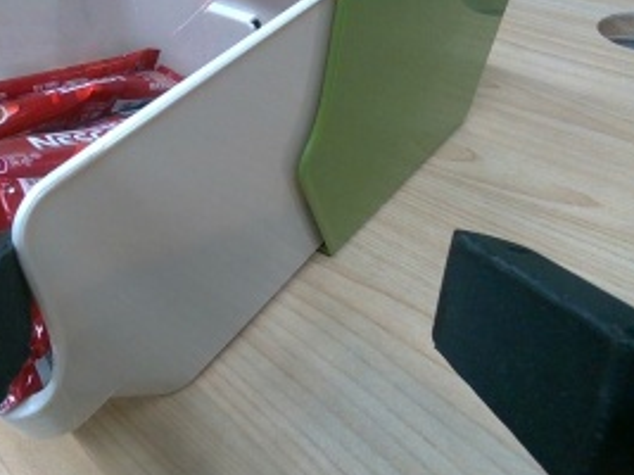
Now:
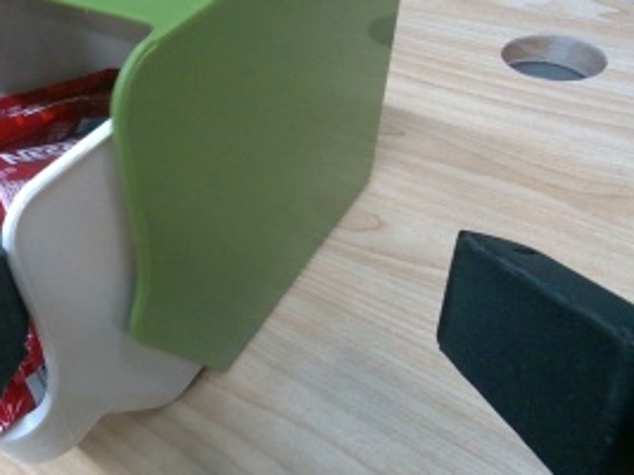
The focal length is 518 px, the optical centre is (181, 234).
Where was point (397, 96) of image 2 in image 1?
[493, 55]
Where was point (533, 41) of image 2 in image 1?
[629, 18]
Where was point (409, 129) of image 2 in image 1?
[504, 83]
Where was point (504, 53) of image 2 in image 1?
[600, 27]
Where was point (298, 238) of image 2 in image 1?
[408, 149]
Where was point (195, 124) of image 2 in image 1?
out of view
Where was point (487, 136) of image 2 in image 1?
[579, 94]
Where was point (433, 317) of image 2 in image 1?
[522, 231]
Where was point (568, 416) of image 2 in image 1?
on the gripper
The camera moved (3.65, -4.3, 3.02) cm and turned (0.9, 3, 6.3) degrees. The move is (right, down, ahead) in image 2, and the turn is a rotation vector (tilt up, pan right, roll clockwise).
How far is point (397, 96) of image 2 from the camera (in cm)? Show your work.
Match in image 1: (493, 55)
Lens distortion: small
Corrected for the turn = (493, 55) rotated by (-0.9, -3, -6.3) degrees = (435, 38)
Parallax in y = 38 - 96 = -58 px
Pixels from centre = 38 - 234 = -196 px
Depth = (focal length × move down - pixels from centre × move ahead) / parallax = (518 × (-4.3) - (-196) × 3.02) / (-58) = (-2227.4 - (-591.92)) / (-58) = -1635.48 / (-58) = 28.2 cm
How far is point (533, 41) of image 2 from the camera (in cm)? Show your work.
Match in image 1: (629, 18)
Lens distortion: small
Corrected for the turn = (629, 18) rotated by (-0.9, -3, -6.3) degrees = (557, -8)
Parallax in y = -8 - 41 = -49 px
Pixels from centre = -8 - 234 = -242 px
Depth = (focal length × move down - pixels from centre × move ahead) / parallax = (518 × (-4.3) - (-242) × 3.02) / (-49) = (-2227.4 - (-730.84)) / (-49) = -1496.56 / (-49) = 30.5 cm
